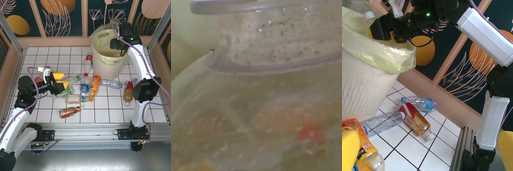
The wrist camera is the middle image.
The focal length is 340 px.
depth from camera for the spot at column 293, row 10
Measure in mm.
Somewhere near 64 mm.
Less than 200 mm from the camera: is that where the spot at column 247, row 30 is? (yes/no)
yes
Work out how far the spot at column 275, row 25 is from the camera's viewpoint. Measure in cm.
Estimated at 6.6 cm.
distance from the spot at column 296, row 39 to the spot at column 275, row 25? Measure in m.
roughly 0.005 m
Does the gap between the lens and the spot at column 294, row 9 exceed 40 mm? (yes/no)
yes
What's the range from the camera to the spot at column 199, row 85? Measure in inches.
It's roughly 2.8 in from the lens.
